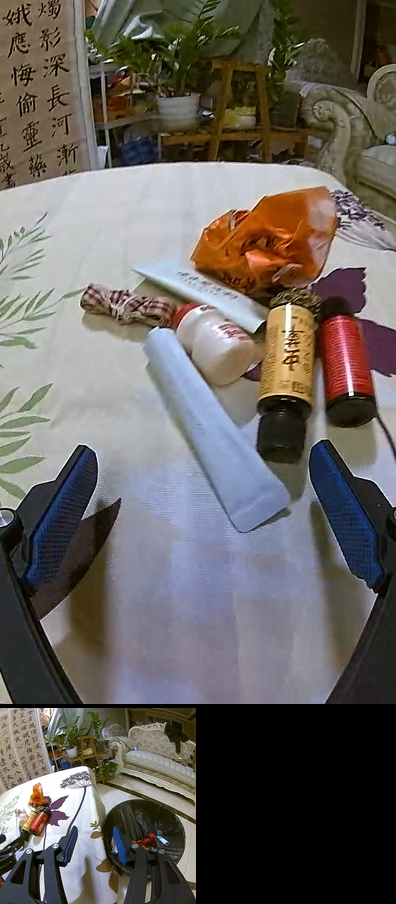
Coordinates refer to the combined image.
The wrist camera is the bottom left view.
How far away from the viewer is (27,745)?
0.598m

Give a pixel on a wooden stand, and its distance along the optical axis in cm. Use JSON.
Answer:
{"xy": [89, 751], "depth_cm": 106.6}

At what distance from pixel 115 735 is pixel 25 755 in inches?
113.25

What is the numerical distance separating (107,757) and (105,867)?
263.9 cm

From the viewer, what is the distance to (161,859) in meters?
0.055

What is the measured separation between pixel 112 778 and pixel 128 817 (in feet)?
4.429

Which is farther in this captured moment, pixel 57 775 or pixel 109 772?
pixel 109 772

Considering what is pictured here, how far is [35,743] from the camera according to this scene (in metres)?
0.658

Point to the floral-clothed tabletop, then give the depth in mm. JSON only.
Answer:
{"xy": [80, 792], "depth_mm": 246}

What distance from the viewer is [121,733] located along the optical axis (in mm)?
2632

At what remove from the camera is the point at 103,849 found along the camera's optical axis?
0.435ft

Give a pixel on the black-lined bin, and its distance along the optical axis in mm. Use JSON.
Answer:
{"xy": [169, 813], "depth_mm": 265}

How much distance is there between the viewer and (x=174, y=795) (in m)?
1.101

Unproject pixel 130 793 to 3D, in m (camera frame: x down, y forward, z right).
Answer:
(-0.164, 1.220, 0.440)

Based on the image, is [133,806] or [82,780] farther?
[133,806]

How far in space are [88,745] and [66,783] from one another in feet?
3.452

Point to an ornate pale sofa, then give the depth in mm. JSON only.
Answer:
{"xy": [160, 760], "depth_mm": 981}

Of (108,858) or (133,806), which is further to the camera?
(133,806)

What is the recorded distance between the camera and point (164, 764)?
3.096 ft

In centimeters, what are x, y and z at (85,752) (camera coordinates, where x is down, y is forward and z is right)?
(-69.5, 104.9, -16.5)

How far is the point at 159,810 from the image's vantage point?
297 mm
